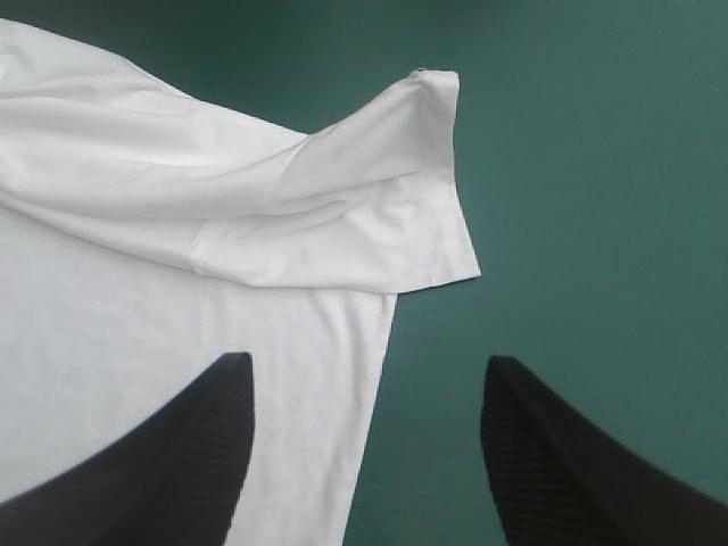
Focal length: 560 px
I want to know how far the sleeve at (375,193) is from the camera. Answer in mm. Tell me briefly.
Answer:
Maybe 404 millimetres.
The spot at (158,174): less than 900 millimetres from camera?
Answer:
Yes.
From the camera, how far is the spot at (19,225), in mm? Tell me briefly.
Answer:
Somewhere near 388 millimetres.
depth from camera for the spot at (635,275)
Answer in mm. Tell me briefly.
Answer:
Somewhere near 402 millimetres.
Of the two, the spot at (441,93) and the spot at (543,390), which is closest to the camera? Answer in a sentence.
Answer:
I'd say the spot at (543,390).
Looking at this photo, what's the depth of the spot at (697,237), in mm? Tell me briefly.
Answer:
Roughly 410 millimetres.
